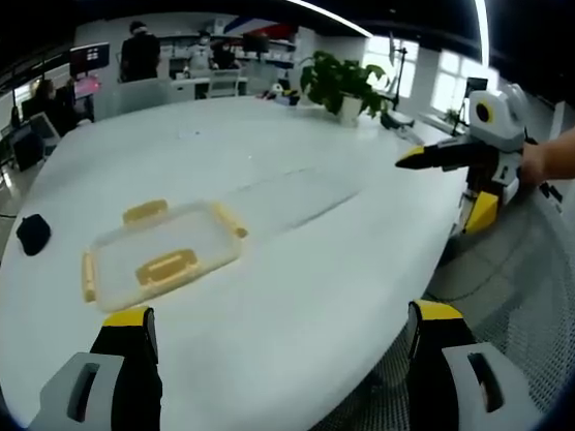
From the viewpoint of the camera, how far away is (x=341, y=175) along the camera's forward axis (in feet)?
1.366

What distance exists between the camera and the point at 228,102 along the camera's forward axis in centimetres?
92.1

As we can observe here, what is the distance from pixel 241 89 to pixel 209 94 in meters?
0.497

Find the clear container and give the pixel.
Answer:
[157, 252]

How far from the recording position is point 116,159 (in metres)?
0.374

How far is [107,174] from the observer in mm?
323

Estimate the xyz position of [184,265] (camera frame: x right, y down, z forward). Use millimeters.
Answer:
(-93, 46, 182)

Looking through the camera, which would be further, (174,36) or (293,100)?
(174,36)

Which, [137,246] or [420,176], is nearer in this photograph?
[137,246]

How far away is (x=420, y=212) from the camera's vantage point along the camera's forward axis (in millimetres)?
347

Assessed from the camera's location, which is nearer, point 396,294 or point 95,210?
point 396,294

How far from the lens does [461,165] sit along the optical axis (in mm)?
227

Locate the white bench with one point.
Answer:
[286, 299]

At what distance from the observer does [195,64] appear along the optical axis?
2.891 metres

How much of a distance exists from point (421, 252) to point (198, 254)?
28.6 cm

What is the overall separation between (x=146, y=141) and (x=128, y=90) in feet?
2.039

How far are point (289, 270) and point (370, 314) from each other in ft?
0.315

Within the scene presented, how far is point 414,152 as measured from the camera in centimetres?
25.3

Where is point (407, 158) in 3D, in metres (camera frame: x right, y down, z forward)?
(0.160, -0.074, 0.253)
